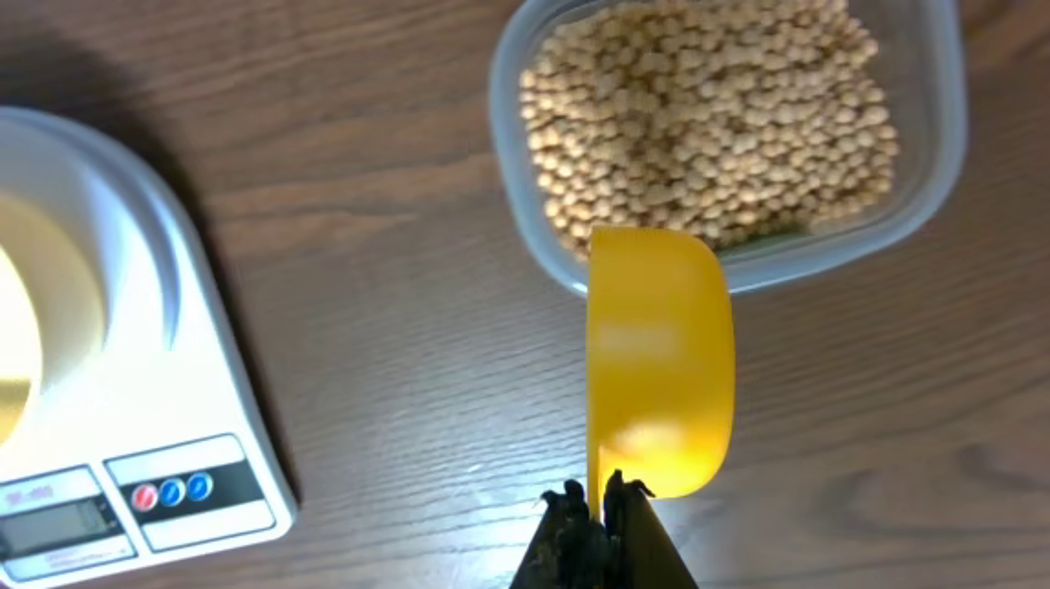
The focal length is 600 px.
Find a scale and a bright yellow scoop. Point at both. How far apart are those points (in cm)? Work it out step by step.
Scale: at (143, 485), depth: about 28.5 cm
Bright yellow scoop: at (661, 341), depth: about 10.7 cm
Gap across the image: about 23.8 cm
Depth gap = 28.5 - 10.7 = 17.8 cm
Straight-line distance = sqrt(gap across the image^2 + depth gap^2) = sqrt(23.8^2 + 17.8^2) = 29.7 cm
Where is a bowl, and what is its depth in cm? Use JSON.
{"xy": [917, 66], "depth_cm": 20.9}
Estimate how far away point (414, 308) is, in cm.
28.9
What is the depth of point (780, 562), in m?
0.317
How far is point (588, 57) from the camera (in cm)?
20.9
